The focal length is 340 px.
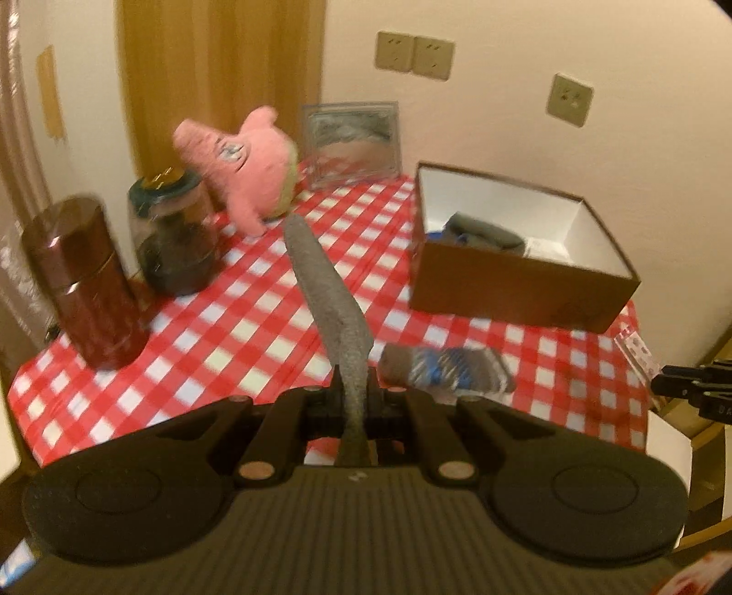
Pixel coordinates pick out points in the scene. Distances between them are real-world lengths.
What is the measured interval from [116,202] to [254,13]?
0.409 meters

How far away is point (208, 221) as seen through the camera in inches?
16.77

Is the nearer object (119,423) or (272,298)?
(119,423)

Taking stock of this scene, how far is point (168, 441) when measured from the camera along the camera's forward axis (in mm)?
65

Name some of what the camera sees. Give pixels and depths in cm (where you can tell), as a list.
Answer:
- flat grey-brown cloth (326,293)
- red-checked desk (256,301): 45.0 cm

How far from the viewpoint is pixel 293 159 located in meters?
0.543

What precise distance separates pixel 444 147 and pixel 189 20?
572 mm

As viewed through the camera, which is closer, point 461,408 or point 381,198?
point 461,408

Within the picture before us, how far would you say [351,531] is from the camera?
4.5 cm

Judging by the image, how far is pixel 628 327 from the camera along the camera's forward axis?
45.7 cm

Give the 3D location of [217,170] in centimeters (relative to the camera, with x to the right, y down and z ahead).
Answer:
(-21.4, -18.6, 47.2)

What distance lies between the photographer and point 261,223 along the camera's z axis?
0.582 m

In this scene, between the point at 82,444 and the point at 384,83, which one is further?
the point at 384,83

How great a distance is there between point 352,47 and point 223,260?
553 millimetres

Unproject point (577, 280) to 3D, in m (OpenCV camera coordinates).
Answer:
(0.289, -0.013, 0.381)

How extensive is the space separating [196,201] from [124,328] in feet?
0.600

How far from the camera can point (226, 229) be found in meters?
0.562

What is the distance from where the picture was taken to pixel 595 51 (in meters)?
0.402
